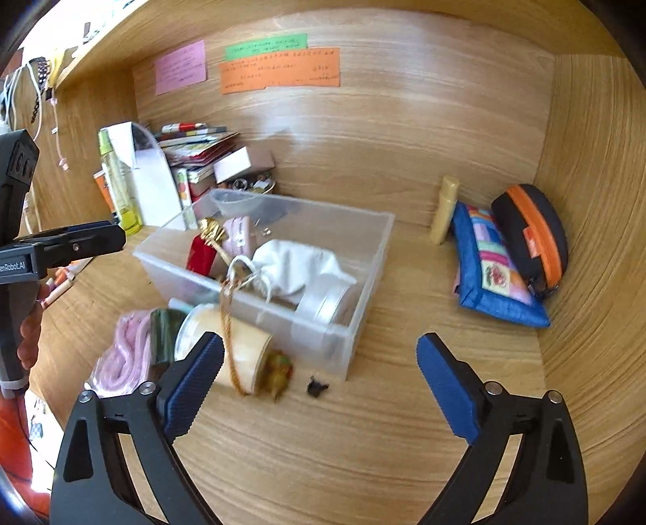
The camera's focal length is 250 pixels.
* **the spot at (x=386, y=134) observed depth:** 316 mm.
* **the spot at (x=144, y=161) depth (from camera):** 313 mm.
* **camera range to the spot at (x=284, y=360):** 204 mm.
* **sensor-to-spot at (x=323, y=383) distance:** 201 mm.
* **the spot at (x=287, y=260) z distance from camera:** 224 mm.
